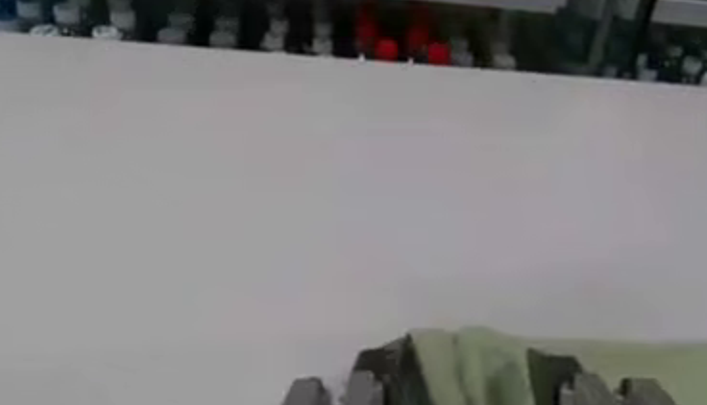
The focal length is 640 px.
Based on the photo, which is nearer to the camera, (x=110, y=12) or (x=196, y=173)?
(x=196, y=173)

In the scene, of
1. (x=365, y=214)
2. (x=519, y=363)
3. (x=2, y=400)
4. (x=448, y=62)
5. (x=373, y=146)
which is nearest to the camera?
(x=2, y=400)

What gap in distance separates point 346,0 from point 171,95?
735 mm

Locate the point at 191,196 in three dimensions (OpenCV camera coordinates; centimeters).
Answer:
(-7.3, -0.2, 30.1)

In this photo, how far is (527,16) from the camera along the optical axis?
40.25 inches

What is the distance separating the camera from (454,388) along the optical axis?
0.789 ft

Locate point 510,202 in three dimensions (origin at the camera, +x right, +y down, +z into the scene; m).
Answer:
(0.081, 0.000, 0.322)

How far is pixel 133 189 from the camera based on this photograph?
302 millimetres

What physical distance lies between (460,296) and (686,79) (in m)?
0.954

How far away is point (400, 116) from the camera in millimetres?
378

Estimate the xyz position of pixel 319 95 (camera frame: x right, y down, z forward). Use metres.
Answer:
(-0.019, -0.064, 0.389)

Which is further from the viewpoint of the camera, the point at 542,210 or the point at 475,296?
the point at 542,210

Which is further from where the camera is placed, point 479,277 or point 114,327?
point 479,277

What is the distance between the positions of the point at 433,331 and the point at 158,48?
0.880 feet

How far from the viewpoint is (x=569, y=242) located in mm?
299

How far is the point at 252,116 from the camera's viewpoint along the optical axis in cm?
36.3

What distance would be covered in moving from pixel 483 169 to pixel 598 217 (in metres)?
0.066

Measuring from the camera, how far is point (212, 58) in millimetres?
412

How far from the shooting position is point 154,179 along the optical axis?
30.8 cm

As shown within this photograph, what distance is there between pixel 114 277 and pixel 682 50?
112.5cm

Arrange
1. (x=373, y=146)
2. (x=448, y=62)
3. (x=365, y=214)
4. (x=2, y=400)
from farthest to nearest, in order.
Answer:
(x=448, y=62)
(x=373, y=146)
(x=365, y=214)
(x=2, y=400)

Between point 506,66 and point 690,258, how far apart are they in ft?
2.526

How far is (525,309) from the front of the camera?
0.856ft
